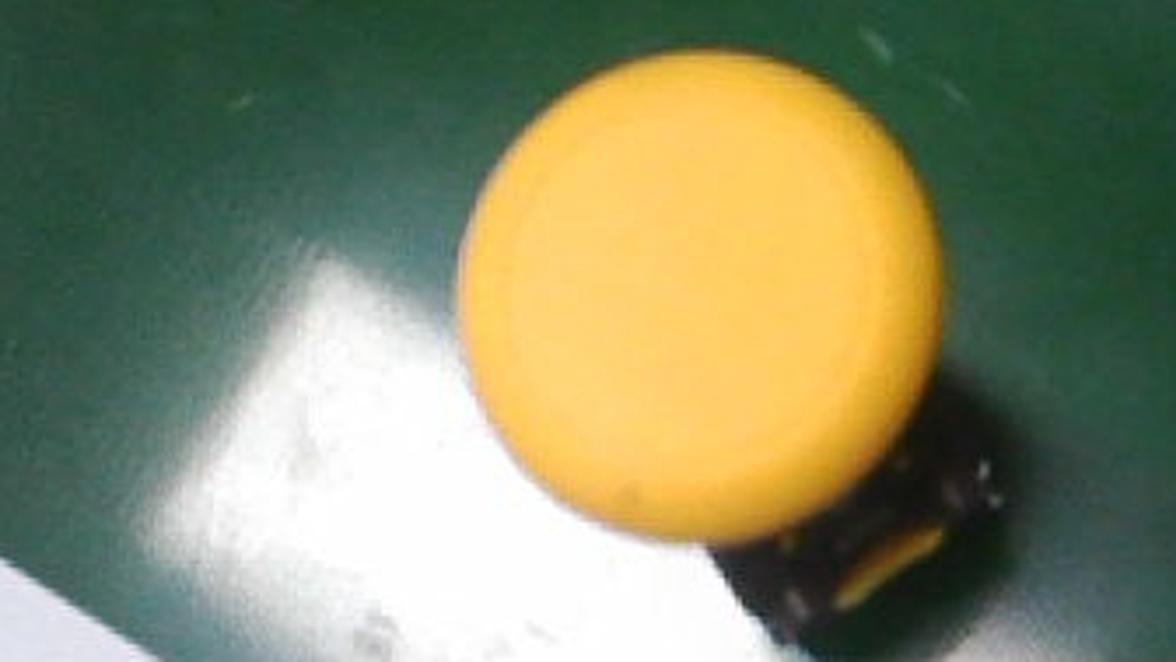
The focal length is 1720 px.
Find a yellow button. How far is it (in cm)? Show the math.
Position in the image: (701, 281)
Edge pixels: (592, 514), (811, 75)
Size in the image = √((811 − 592)² + (514 − 75)²) = 491 px
Real size ≈ 4.0 cm
Depth = focal length × real size ÷ size in the image = 1720 × 4.0 ÷ 491 = 14.0 cm
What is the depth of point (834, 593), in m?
0.18
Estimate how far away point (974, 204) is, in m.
0.21
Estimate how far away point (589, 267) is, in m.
0.14
